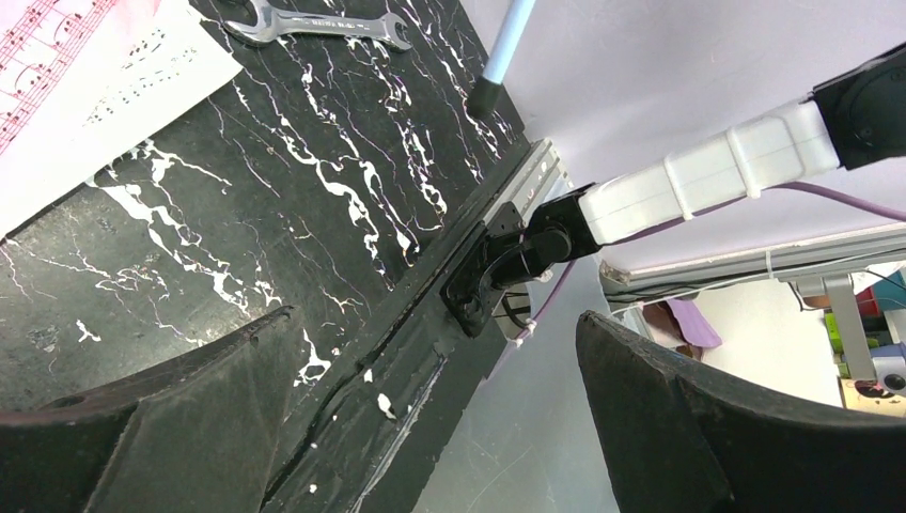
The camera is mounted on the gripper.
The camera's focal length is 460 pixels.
Could you estimate how far the silver wrench at (x=281, y=21) is from the fingertips of the gripper? A rough figure will do. Tell me briefly.
It's 366 mm.
Could you estimate how far the blue pole at (x=488, y=84) is from the fingertips of the gripper? A rough figure will do. Tell me briefly.
It's 205 mm.
